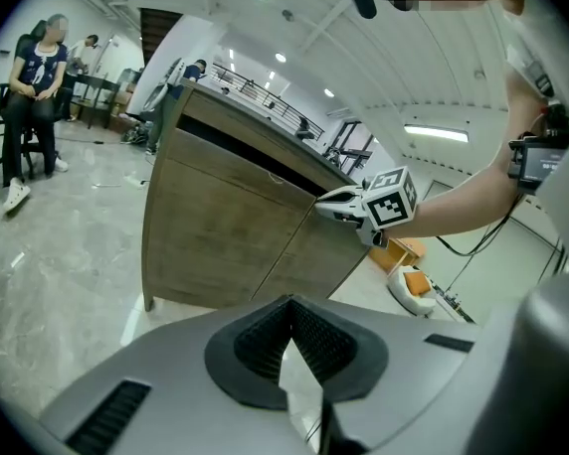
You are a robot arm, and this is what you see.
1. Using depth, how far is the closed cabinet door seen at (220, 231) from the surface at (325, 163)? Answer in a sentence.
The Euclidean distance from the closed cabinet door seen at (220, 231) to the surface at (325, 163) measures 316 millimeters.
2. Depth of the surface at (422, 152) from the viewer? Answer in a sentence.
Seen from the camera, the surface at (422, 152) lies at a depth of 2543 millimeters.
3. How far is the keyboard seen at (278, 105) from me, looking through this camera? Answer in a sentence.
This image doesn't seem to have a keyboard in it.
